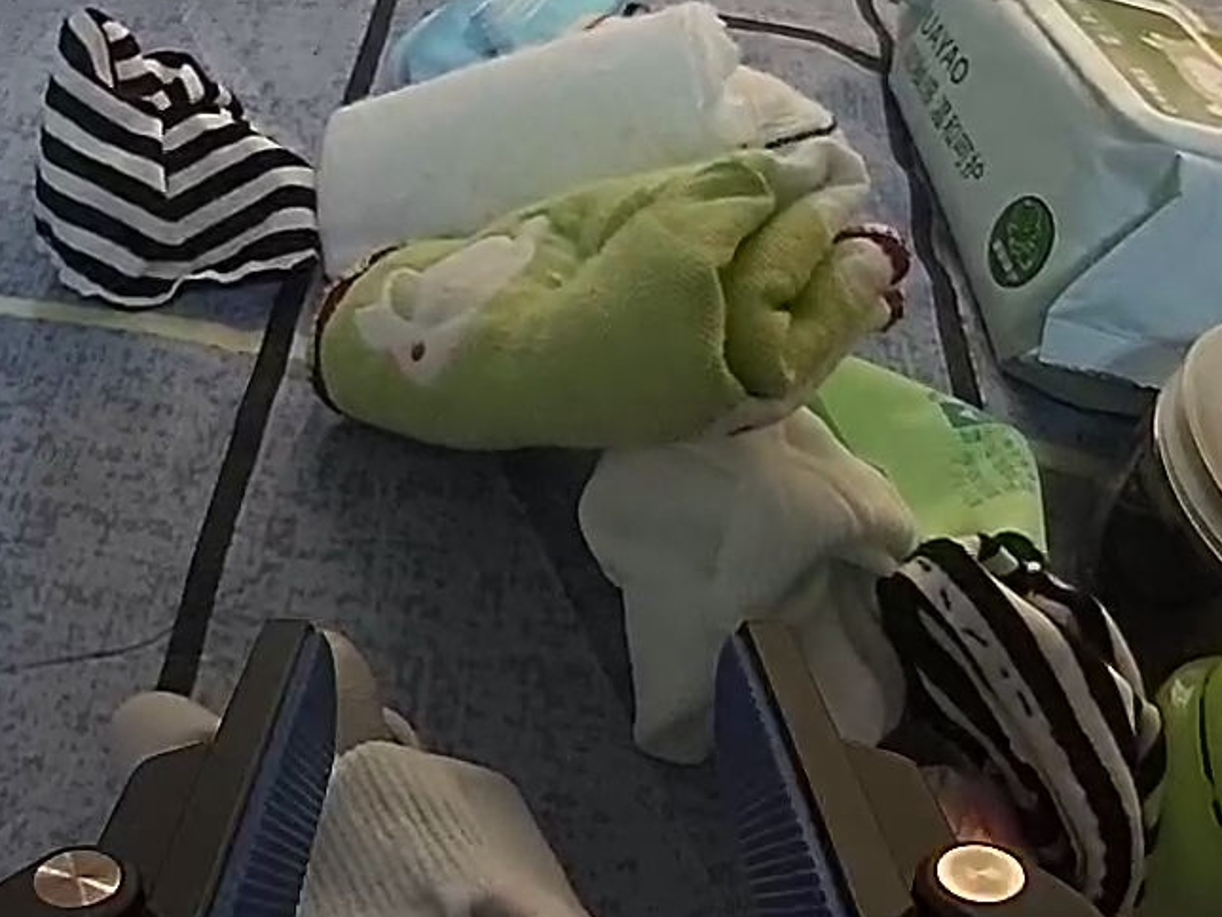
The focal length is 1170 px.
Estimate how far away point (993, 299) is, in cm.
27.8
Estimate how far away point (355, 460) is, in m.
0.239
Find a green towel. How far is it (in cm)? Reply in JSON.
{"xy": [665, 304], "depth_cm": 16.4}
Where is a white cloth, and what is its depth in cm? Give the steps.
Pixel: (443, 158)
Edge pixels: (317, 196), (744, 67)
Span in pixels = √((744 − 317)² + (196 − 67)²) = 446 px
Real span ≈ 10.4 cm
Distance from the camera = focal length × real span ÷ span in pixels = 1170 × 10.4 ÷ 446 = 27.3 cm
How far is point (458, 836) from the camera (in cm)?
14.3
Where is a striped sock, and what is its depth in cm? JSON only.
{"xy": [158, 185], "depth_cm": 25.2}
